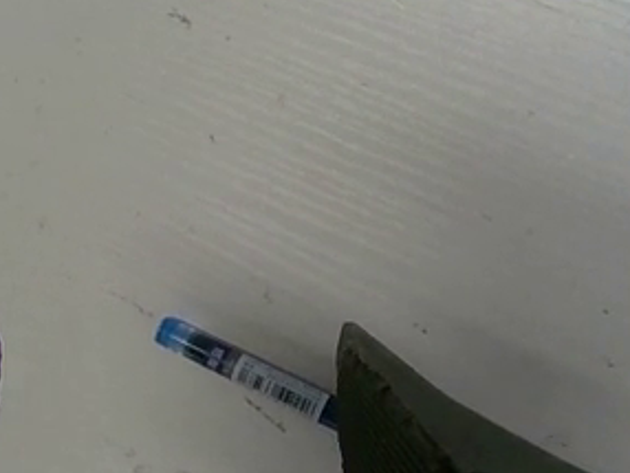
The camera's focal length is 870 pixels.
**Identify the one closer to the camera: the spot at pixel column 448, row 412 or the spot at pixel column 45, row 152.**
the spot at pixel column 448, row 412

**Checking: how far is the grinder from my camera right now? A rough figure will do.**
I can't find the grinder in this picture.

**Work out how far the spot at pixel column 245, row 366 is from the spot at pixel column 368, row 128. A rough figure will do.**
8cm

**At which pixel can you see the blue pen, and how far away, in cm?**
column 245, row 372, 27cm

